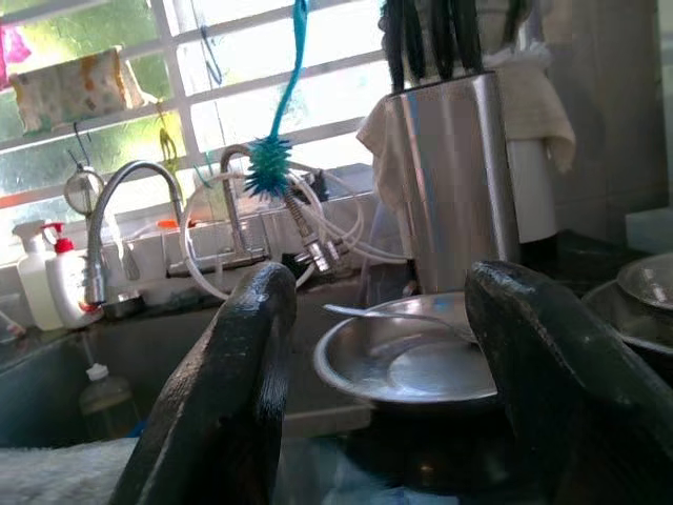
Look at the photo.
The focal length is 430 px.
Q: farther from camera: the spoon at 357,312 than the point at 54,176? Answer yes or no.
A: No.
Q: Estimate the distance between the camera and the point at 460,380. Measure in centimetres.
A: 33.1 cm.
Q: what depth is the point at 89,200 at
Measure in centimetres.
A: 78.0 cm.
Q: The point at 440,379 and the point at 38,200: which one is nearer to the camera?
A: The point at 440,379.
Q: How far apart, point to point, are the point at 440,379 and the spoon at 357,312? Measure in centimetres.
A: 10.5 cm.
